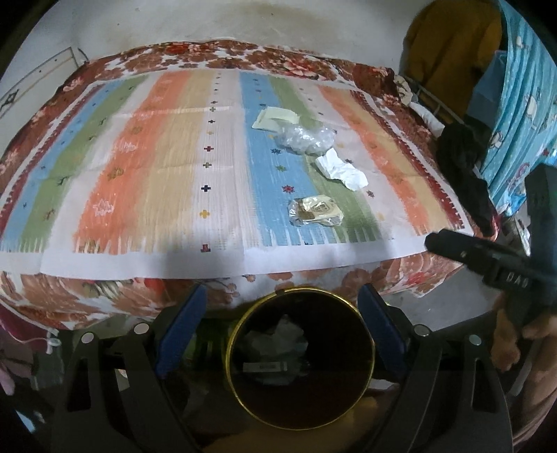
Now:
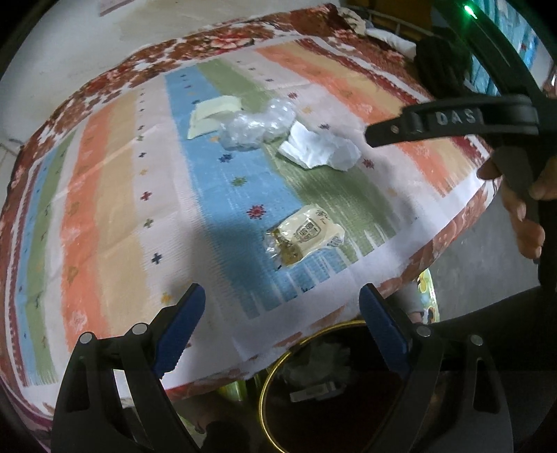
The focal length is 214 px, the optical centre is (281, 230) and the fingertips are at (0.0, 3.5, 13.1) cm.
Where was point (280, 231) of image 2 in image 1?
[303, 202]
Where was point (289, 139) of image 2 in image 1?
[323, 157]
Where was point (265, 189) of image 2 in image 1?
[297, 179]
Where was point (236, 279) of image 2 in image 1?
[262, 219]
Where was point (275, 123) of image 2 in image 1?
[319, 142]
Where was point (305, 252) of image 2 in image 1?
[316, 216]
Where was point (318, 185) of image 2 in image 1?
[332, 191]
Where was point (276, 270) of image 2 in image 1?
[291, 224]
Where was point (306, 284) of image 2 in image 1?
[308, 240]
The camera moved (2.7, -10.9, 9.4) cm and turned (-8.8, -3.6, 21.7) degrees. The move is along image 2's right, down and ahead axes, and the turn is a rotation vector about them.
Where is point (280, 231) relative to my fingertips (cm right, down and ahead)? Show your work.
Match in image 1: (303, 202)
Lens distortion: small
Without the rotation = (303, 202) rotated by (8.8, 3.6, -21.7) degrees = (299, 159)
Shift in y = 159 - 231 = -72 px
Pixels from centre = 159 - 230 = -71 px
Depth = (focal length * move down - pixels from centre * move ahead) / shift = (214 * (-10.9) - (-71) * 9.4) / (-72) = (-2332.6 - (-667.4)) / (-72) = -1665.2 / (-72) = 23.1 cm
Right of the camera = (x - centre x) * depth / focal length = (280 - 281) * 23.1 / 214 = -0.1 cm
Down from the camera = (y - centre y) * depth / focal length = (231 - 230) * 23.1 / 214 = 0.1 cm
Offset = (right, down, depth) - fingertips = (-0.1, 0.1, 23.1) - (0.0, 3.5, 13.1) = (-0.1, -3.4, 10.0) cm
If I closed now, would that point be between the fingertips? no
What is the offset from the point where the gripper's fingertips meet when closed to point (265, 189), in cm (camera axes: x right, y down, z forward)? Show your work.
Match in image 1: (297, 179)
Lens distortion: small
Without the rotation = (297, 179) rotated by (8.8, 3.6, -21.7) degrees = (284, 138)
Shift in y = 138 - 189 = -51 px
Pixels from centre = 138 - 230 = -92 px
Depth = (focal length * move down - pixels from centre * move ahead) / shift = (214 * (-10.9) - (-92) * 9.4) / (-51) = (-2332.6 - (-864.8)) / (-51) = -1467.8 / (-51) = 28.8 cm
Right of the camera = (x - centre x) * depth / focal length = (265 - 281) * 28.8 / 214 = -2.2 cm
Down from the camera = (y - centre y) * depth / focal length = (189 - 230) * 28.8 / 214 = -5.5 cm
Offset = (right, down, depth) - fingertips = (-2.2, -5.5, 28.8) - (0.0, 3.5, 13.1) = (-2.2, -9.0, 15.7) cm
If I closed now, would that point be between the fingertips? no
